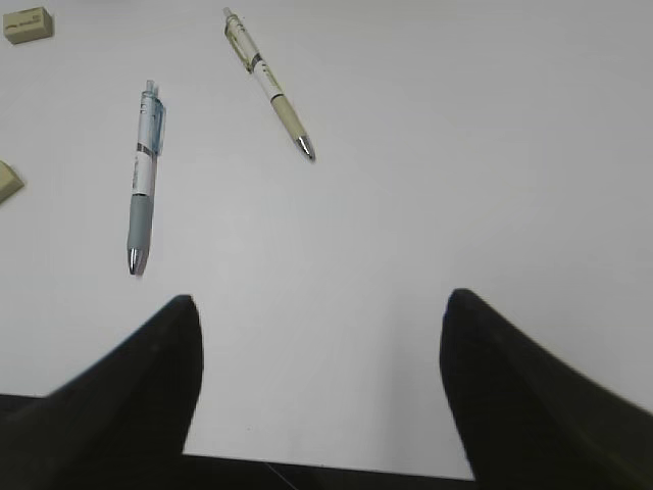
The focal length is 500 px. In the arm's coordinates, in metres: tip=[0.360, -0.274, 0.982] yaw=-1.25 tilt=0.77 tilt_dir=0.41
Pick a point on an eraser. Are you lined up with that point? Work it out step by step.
Eraser: pixel (31, 25)
Spot straight below the gripper: (344, 376)
Offset right in the picture: about -0.235 m
Offset up in the picture: about 0.261 m
Picture right, in the arm's axes = (cos(yaw), sin(yaw)) = (cos(-1.25), sin(-1.25)) = (0.315, -0.949)
Picture up, in the arm's axes = (-sin(yaw), cos(yaw)) = (0.949, 0.315)
Move = offset right * picture right + offset up * picture up = -0.235 * (0.315, -0.949) + 0.261 * (0.949, 0.315) = (0.174, 0.305) m
New position = tip + move = (0.360, -0.274) + (0.174, 0.305) = (0.534, 0.031) m
Distance to move = sqrt(0.174^2 + 0.305^2) = 0.351 m
Lined up (within 0.02 m)? 0.351 >= 0.02, so no
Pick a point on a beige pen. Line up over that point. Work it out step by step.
Beige pen: pixel (237, 33)
Spot straight below the gripper: (344, 376)
Offset right in the picture: about -0.077 m
Offset up in the picture: about 0.251 m
Picture right, in the arm's axes = (cos(yaw), sin(yaw)) = (cos(-1.25), sin(-1.25)) = (0.315, -0.949)
Picture up, in the arm's axes = (-sin(yaw), cos(yaw)) = (0.949, 0.315)
Move = offset right * picture right + offset up * picture up = -0.077 * (0.315, -0.949) + 0.251 * (0.949, 0.315) = (0.214, 0.152) m
New position = tip + move = (0.360, -0.274) + (0.214, 0.152) = (0.574, -0.122) m
Distance to move = sqrt(0.214^2 + 0.152^2) = 0.262 m
Already lined up (within 0.02 m)? 0.262 >= 0.02, so no
